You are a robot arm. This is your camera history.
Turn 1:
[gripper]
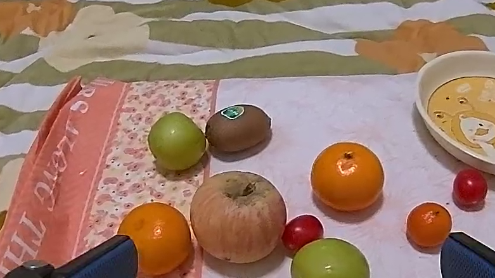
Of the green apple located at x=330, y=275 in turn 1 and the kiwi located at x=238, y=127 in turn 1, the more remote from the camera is the kiwi.
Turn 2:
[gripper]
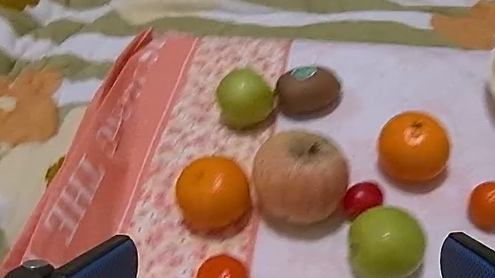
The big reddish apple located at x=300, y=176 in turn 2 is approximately 70 mm in width.
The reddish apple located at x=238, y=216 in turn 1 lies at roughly 324 mm from the camera.
